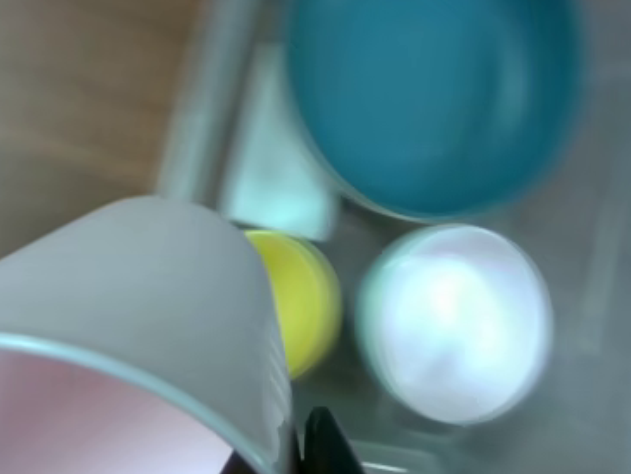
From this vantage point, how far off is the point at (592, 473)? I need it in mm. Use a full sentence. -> The depth at the point at (592, 473) is 445 mm.
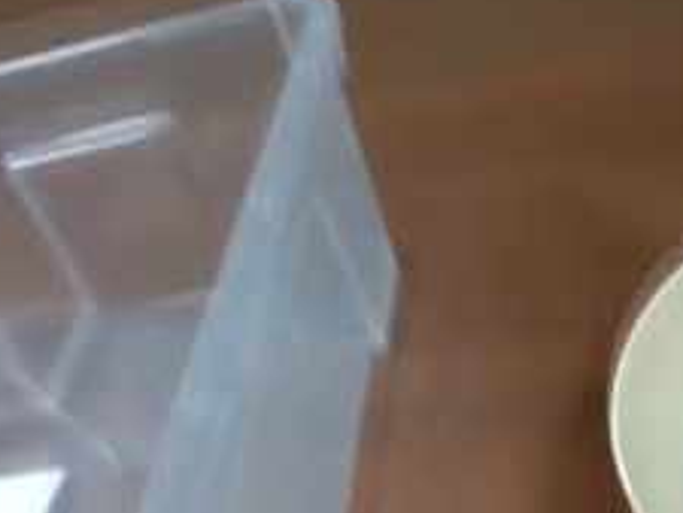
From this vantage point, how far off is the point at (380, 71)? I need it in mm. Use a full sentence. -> The depth at the point at (380, 71) is 615 mm.
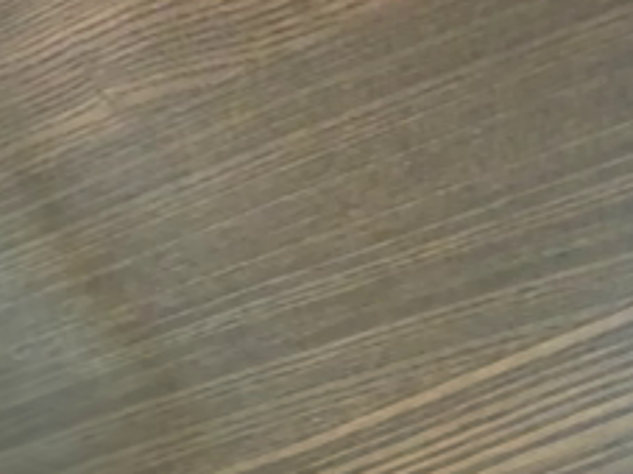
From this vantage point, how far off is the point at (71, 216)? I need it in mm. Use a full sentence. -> The depth at the point at (71, 216) is 306 mm.
